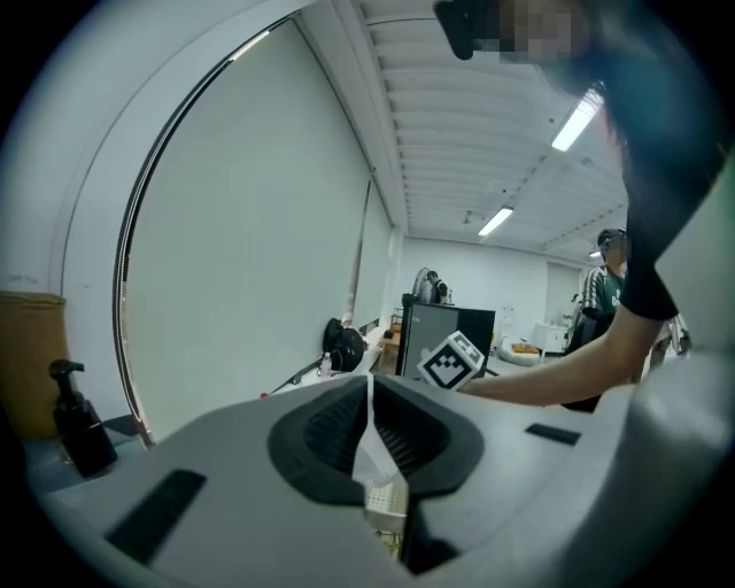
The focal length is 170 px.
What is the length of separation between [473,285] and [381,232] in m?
2.620

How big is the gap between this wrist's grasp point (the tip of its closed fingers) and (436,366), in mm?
161

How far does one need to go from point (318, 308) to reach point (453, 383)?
1139 mm

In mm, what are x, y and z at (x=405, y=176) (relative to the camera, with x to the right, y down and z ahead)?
(573, -1749, 2314)

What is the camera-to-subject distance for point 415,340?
3.368ft

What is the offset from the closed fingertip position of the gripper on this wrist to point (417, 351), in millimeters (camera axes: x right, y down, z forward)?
(290, 315, 885)

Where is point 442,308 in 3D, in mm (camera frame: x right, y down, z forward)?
(384, 88, 849)

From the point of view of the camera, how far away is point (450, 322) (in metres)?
0.791

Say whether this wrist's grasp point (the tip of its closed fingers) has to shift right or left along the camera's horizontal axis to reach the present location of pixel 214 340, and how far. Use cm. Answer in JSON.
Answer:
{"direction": "left", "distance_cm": 55.0}

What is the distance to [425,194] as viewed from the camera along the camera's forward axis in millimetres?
2700

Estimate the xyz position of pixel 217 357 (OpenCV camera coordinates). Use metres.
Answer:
(-0.546, 0.242, 0.488)

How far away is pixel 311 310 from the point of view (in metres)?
1.157

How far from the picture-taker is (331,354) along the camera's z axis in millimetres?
1330

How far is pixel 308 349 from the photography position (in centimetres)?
115.1

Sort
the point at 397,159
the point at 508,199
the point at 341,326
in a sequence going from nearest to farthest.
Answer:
the point at 341,326
the point at 397,159
the point at 508,199

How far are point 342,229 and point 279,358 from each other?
1.121m

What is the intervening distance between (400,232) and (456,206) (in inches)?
49.13

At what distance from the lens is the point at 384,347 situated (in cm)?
225.5

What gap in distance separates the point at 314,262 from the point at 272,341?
560 mm

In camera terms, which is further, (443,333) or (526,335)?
(526,335)

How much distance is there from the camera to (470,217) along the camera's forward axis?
2.669 metres

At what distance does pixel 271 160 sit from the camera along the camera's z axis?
60.4 centimetres

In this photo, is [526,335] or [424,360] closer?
[424,360]

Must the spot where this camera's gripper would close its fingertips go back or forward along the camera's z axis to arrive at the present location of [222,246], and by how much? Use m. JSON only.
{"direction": "forward", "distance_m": 0.375}

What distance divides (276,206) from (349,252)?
0.983 m

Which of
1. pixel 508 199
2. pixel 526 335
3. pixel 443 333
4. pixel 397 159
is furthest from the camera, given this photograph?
pixel 526 335

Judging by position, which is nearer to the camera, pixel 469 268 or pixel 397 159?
pixel 397 159
